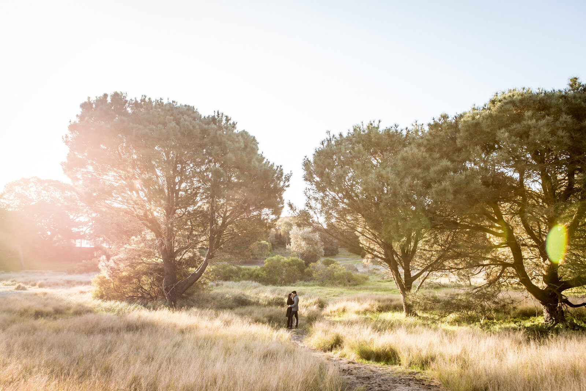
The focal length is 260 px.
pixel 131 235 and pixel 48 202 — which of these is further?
pixel 48 202

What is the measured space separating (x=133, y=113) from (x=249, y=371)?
12632 millimetres

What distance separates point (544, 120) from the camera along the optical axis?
6.02m

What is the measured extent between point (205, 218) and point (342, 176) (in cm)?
730

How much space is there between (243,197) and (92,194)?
21.2 feet

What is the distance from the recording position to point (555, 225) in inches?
260

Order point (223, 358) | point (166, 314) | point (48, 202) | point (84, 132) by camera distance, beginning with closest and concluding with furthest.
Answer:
1. point (223, 358)
2. point (166, 314)
3. point (84, 132)
4. point (48, 202)

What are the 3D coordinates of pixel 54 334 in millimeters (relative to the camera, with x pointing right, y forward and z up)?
(-5799, 6387, -3379)

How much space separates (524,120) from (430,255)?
4895 mm

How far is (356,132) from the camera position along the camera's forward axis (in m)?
10.4

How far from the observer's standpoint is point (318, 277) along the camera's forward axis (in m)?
31.2

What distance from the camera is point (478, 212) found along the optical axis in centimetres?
735

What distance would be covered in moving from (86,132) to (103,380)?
11.7 meters

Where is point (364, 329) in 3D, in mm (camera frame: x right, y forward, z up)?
(2176, 8016, -4106)

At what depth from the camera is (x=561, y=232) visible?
6.72 metres

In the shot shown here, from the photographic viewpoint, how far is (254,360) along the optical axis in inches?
197

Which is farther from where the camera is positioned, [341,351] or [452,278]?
[452,278]

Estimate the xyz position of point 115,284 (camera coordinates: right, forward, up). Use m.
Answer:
(-9.50, 14.02, -4.73)

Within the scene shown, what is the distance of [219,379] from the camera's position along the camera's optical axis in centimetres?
403

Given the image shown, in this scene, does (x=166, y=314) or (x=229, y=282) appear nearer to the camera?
(x=166, y=314)

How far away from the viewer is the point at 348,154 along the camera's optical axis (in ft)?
31.5

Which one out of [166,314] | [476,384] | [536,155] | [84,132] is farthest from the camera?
[84,132]

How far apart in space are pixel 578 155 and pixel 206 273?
53.5ft
